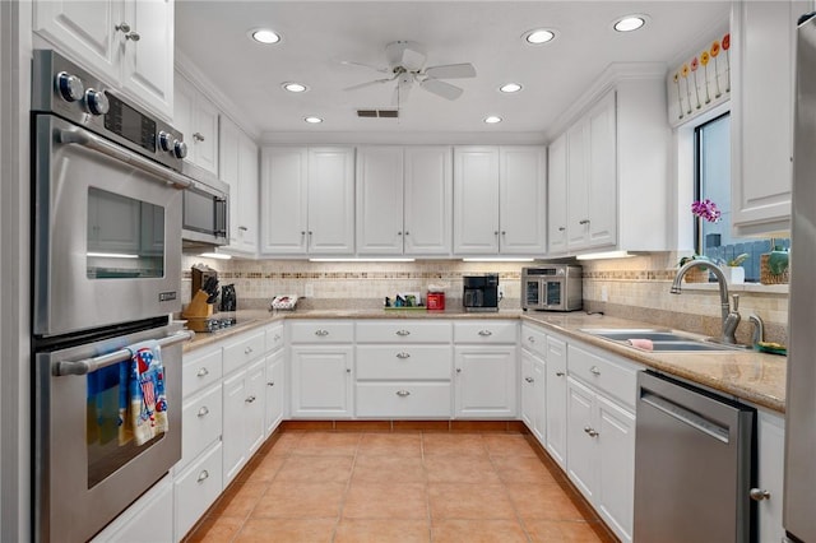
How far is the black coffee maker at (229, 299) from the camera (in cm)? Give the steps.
Edge pixels: (228, 283), (228, 311)
Actual span ≈ 23.2 cm
Apparent span = 311 − 283 = 28 px
Focal length ≈ 490 px
Depth = focal length × actual span / apparent span = 490 × 23.2 / 28 = 406.0 cm
